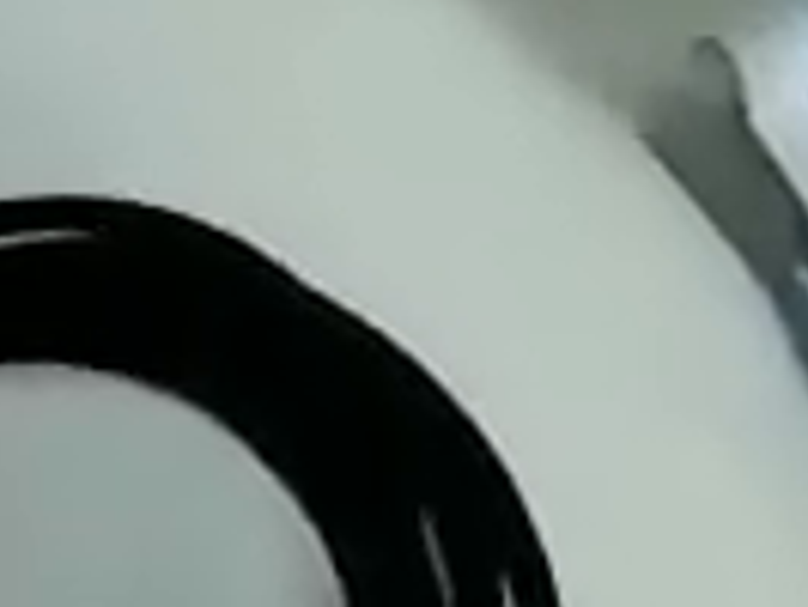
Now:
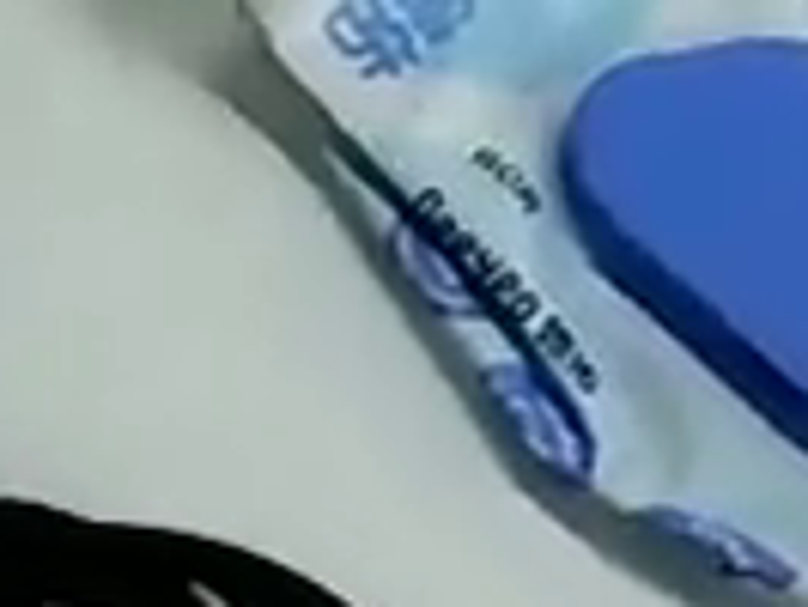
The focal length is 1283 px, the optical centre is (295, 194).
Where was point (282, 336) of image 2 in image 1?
[719, 519]
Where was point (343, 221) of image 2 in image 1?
out of view
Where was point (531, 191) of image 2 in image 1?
out of view
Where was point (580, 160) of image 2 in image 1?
out of view
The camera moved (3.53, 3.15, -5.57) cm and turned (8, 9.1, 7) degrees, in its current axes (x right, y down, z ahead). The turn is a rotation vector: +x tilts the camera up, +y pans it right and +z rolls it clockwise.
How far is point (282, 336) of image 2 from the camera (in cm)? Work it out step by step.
Match in image 1: (719, 519)
Lens distortion: too large to triangulate
Depth ≈ 20.0 cm
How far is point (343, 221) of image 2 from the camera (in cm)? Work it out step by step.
Match in image 1: out of view, so can't triangulate
Depth ≈ 21.4 cm
